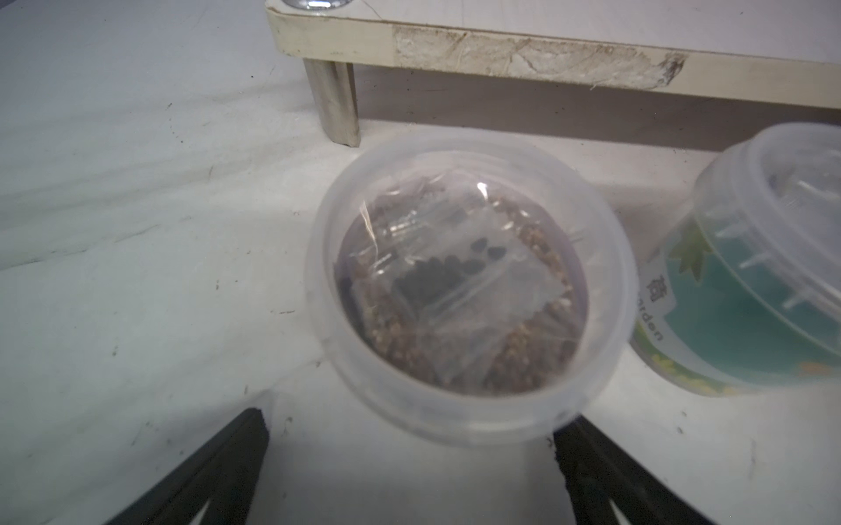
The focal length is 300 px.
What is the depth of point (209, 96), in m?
0.20
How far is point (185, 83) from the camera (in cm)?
20.3
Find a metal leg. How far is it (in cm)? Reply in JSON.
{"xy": [331, 84], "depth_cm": 14.4}
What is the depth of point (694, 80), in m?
0.12
